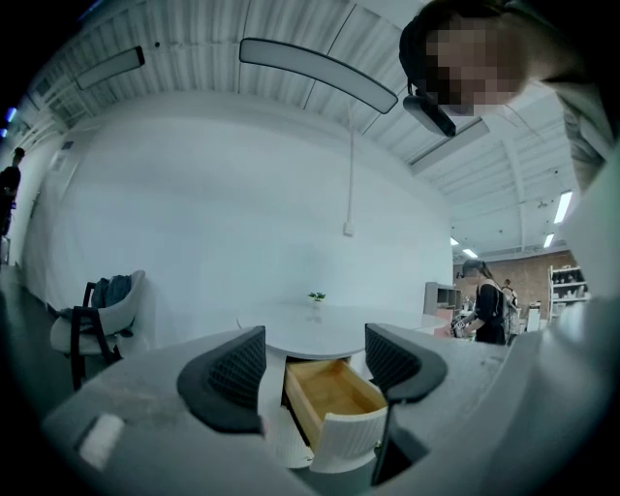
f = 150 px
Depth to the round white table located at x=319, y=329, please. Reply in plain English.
0.453 metres or so.

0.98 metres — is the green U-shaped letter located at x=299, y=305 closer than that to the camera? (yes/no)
The camera can't see the green U-shaped letter from here.

